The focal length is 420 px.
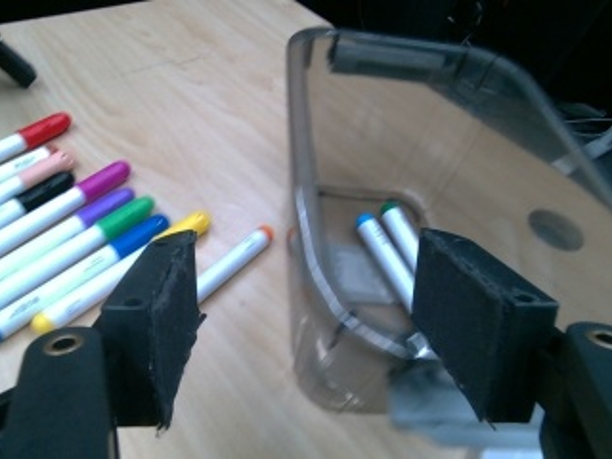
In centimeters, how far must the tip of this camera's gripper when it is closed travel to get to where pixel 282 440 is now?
16.6

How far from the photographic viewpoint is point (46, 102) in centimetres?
37.6

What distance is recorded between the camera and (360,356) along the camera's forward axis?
0.160 metres

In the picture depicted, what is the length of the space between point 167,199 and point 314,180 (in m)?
0.184

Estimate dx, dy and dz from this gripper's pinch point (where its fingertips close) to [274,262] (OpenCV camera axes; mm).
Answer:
(-23, 18, 198)

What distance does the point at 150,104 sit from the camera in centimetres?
40.2

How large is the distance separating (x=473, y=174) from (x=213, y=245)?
208mm

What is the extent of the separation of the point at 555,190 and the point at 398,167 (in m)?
0.135

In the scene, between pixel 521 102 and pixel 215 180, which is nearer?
pixel 521 102

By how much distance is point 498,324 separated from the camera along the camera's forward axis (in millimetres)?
73

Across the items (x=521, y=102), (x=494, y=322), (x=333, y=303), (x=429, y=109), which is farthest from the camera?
(x=429, y=109)

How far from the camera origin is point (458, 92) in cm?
31.9

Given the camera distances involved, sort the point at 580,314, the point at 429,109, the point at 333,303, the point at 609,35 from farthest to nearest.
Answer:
the point at 609,35 > the point at 429,109 > the point at 580,314 > the point at 333,303

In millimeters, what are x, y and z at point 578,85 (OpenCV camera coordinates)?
(1188, -633, 1918)

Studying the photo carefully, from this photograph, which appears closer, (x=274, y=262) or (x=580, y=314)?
(x=580, y=314)

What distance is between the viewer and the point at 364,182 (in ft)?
1.260

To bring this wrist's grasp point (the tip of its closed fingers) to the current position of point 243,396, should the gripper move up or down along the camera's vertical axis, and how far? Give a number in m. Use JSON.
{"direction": "down", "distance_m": 0.093}

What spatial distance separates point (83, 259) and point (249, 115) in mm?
223

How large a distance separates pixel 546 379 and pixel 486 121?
27.9 cm

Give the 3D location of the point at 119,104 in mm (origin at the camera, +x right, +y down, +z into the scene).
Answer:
(-183, -123, 394)

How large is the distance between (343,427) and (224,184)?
20.9cm

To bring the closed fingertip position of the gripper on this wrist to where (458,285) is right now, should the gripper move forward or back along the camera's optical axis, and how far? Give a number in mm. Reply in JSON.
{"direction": "back", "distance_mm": 28}

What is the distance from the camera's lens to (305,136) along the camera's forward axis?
7.96 inches

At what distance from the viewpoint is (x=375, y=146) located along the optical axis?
35.4 cm

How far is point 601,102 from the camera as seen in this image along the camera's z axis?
1.953m

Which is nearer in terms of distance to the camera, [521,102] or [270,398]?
[270,398]

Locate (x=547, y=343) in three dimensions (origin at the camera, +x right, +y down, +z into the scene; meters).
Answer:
(0.040, 0.019, 0.073)
